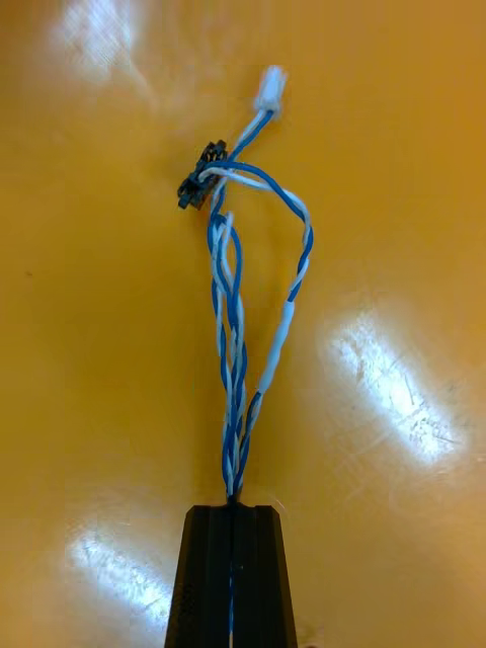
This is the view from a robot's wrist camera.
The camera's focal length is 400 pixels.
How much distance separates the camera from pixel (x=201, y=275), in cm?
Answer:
~10.7 cm
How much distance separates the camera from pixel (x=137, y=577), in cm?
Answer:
~12.4 cm
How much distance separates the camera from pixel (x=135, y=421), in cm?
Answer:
~11.4 cm
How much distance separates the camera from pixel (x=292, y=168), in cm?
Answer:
~10.1 cm
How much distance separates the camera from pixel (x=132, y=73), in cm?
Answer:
~9.3 cm
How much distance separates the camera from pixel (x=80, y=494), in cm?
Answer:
~11.7 cm
